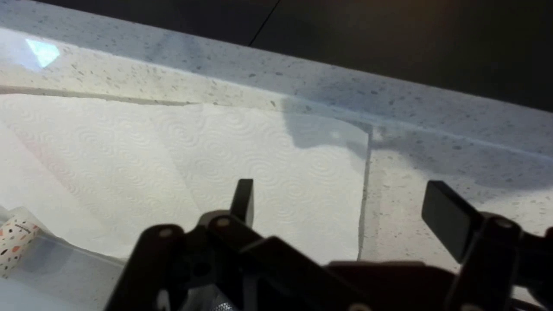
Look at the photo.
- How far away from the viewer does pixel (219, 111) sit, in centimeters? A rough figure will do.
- 21 centimeters
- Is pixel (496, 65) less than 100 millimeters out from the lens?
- no
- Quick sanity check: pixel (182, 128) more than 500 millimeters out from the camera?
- no
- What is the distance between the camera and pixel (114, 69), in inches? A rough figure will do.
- 8 inches
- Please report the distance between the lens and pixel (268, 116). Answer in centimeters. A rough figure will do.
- 20 centimeters
